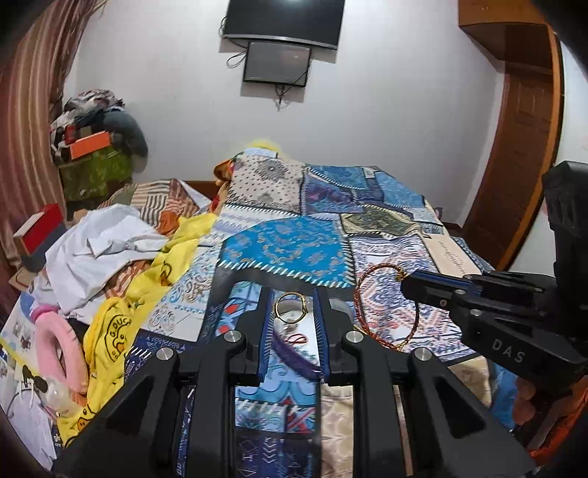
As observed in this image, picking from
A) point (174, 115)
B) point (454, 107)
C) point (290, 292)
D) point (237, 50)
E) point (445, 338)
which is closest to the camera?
point (445, 338)

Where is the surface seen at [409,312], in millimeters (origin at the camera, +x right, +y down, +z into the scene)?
(152, 100, 259)

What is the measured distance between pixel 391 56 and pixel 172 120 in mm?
1608

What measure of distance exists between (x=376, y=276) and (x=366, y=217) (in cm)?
25.3

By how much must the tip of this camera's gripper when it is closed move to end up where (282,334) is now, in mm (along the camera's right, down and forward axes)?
(-13, 73, 104)

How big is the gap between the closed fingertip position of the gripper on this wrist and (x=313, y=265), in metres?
0.249

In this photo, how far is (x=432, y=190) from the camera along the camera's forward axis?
1.763 meters

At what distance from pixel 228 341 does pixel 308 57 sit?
151.3 centimetres

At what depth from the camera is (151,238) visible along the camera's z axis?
1.976 ft

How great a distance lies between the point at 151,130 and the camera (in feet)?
4.064

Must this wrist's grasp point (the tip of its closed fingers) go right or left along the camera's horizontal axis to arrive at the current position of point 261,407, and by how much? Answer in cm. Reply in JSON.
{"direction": "left", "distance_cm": 3.2}

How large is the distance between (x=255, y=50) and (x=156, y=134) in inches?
34.64

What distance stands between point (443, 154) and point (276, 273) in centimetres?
195.8

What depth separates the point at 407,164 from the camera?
160.6 centimetres

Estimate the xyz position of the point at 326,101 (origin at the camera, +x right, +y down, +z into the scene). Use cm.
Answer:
(21.3, -90.3, 130.7)

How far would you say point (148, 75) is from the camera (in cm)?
100.4

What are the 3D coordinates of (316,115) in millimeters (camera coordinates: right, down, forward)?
(150, -815, 1361)

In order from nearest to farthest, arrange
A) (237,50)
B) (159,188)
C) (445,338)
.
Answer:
(445,338), (159,188), (237,50)

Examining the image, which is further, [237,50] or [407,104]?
[407,104]

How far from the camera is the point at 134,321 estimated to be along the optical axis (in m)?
0.314

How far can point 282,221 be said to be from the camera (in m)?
0.471

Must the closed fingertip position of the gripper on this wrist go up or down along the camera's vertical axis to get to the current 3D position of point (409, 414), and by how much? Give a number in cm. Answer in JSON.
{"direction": "down", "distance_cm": 2.3}

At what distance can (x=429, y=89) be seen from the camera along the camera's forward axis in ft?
4.075

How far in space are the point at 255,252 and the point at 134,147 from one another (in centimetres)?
148.7

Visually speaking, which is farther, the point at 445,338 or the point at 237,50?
the point at 237,50

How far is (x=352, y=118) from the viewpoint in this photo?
1385mm

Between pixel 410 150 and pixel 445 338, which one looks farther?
pixel 410 150
